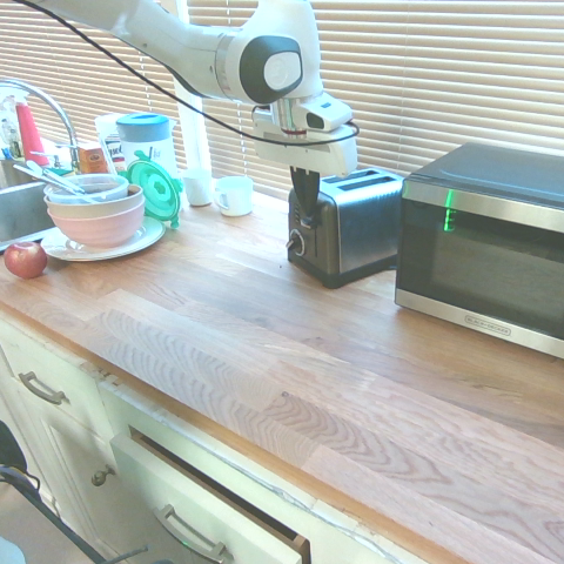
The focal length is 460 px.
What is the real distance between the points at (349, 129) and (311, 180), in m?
0.120
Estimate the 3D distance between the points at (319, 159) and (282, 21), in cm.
20.4
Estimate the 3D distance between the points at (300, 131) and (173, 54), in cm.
20.3
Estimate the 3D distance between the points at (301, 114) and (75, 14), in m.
0.321
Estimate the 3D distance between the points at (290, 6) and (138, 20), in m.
0.194
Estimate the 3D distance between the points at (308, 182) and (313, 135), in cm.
9.6
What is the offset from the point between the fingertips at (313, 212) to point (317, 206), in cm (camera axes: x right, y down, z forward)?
0.9, -0.9, -1.1
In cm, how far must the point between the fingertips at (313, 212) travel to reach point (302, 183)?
6.1
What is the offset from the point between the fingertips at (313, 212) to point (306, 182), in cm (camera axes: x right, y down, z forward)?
-0.8, -4.4, -4.7
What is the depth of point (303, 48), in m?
0.654
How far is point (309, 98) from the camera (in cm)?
69.6
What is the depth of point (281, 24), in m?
0.617
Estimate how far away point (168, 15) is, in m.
0.599
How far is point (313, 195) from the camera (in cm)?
81.7
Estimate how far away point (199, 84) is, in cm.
65.1
